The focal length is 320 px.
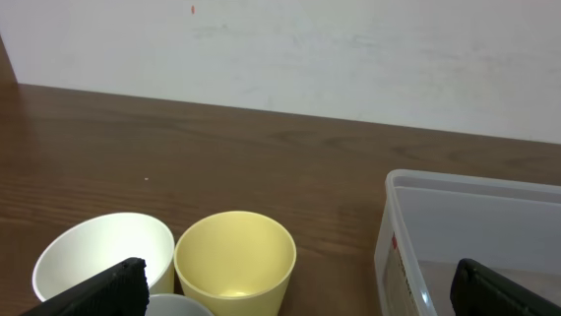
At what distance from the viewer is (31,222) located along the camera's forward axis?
0.33 m

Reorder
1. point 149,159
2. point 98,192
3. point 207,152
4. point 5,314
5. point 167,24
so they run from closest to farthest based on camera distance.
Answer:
1. point 5,314
2. point 98,192
3. point 149,159
4. point 207,152
5. point 167,24

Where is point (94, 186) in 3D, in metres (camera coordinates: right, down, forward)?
(-0.222, 0.034, 0.392)

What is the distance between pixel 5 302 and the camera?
0.26 m

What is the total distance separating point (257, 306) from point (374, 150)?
0.38 metres

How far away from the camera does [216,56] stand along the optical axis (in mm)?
573

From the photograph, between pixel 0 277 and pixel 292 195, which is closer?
pixel 0 277

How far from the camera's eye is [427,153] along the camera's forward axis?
53.2 centimetres

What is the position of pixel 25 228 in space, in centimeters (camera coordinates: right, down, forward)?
(-25.3, 7.0, 32.6)

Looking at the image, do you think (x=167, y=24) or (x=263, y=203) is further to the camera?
(x=167, y=24)

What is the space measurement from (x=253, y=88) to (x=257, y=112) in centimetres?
4.9

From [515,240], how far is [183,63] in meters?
0.56

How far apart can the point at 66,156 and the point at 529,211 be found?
0.55m

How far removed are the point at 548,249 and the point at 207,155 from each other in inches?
16.68

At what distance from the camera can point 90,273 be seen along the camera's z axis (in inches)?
9.00

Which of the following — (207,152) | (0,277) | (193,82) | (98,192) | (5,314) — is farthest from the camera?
(193,82)

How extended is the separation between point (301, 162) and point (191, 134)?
0.608ft

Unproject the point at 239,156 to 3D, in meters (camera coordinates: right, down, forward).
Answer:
(-0.059, -0.003, 0.475)

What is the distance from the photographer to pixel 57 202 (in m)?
0.36

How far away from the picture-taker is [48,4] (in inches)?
22.15

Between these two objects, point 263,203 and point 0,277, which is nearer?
point 0,277

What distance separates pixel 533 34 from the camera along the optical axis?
501 millimetres

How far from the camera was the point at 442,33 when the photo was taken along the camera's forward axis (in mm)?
512
